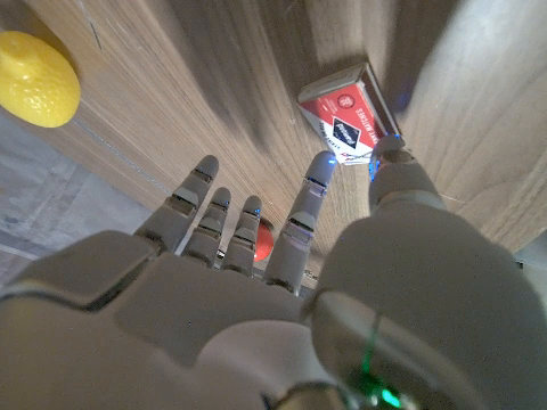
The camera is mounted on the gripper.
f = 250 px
Who is nearer to the camera, the spot at [455, 120] or the spot at [68, 48]? Use a full sentence.
Answer: In the depth comparison of the spot at [455, 120] and the spot at [68, 48], the closer one is the spot at [455, 120].
Need to know how much deeper the spot at [0, 137] is than the spot at [431, 175]. Use a full sentence.
Answer: The extra depth of the spot at [0, 137] over the spot at [431, 175] is 25.0 cm.
how far apart the spot at [132, 109] and the spot at [531, 234]
Use a full sentence.
Answer: Measured in 3D, the distance from the spot at [132, 109] to the spot at [531, 234] is 33.3 cm.
what depth is the spot at [132, 109] at
Use a full sentence.
Answer: Relative to the camera, the spot at [132, 109] sits at a depth of 23.6 cm.
How far off is the spot at [431, 175] from the spot at [68, 48]? Use a full sentence.
Answer: A string stretched from the spot at [68, 48] to the spot at [431, 175] would measure 27.8 cm.
Quick sanity check: the spot at [246, 76] more than 27 cm out from the camera? Reply YES or NO.
Answer: NO
